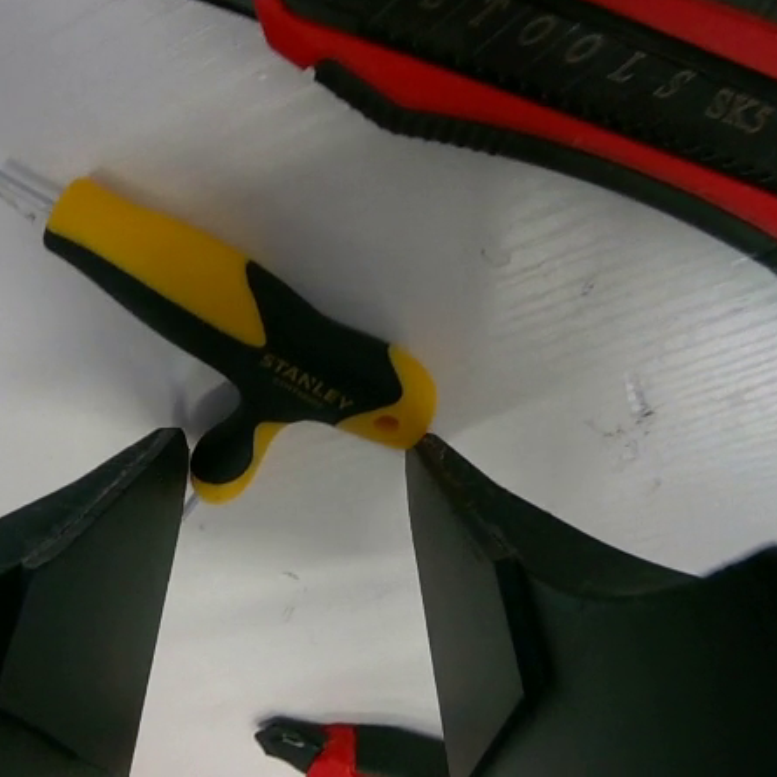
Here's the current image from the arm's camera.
(1) Tell me how much farther the gripper must advance to line up with the red utility knife at pixel (591, 61). Answer in cm.
Solution: 0.7 centimetres
(2) Q: lateral offset of the red utility knife at pixel (591, 61) from the end effector's fingertips.
1) 4.1 centimetres left
2) 4.1 centimetres right
Solution: 2)
